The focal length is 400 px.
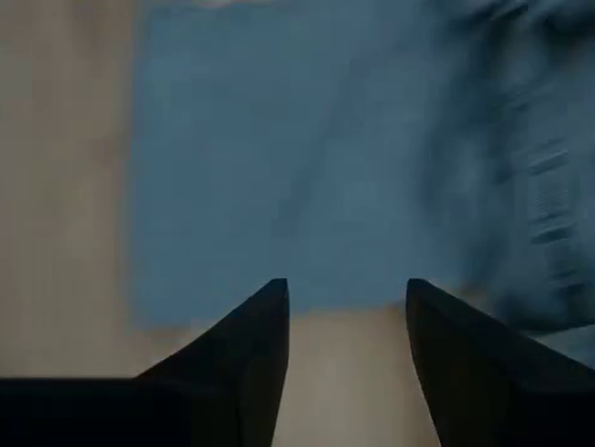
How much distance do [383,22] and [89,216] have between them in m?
0.227

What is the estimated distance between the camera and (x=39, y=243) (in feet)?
0.895

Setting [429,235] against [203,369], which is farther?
[429,235]

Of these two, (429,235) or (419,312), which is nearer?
(419,312)

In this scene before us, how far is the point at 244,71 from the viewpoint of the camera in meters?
0.259

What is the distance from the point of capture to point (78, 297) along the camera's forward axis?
0.266m

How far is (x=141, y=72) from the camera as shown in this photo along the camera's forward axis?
0.272 metres

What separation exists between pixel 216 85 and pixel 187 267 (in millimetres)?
118

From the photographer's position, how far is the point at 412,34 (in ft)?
0.803

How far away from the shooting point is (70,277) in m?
0.268

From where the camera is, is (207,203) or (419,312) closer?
(419,312)

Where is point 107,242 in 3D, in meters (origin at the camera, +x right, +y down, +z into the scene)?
(-0.124, 0.013, 0.266)

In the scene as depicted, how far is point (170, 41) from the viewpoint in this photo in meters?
0.270

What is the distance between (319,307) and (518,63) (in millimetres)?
184

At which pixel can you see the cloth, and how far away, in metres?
[310,162], 0.249 metres

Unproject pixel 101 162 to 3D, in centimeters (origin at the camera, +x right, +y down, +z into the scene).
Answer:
(-13.1, -4.1, 27.2)

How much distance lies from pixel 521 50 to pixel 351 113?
0.103 meters

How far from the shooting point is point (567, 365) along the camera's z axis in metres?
0.061
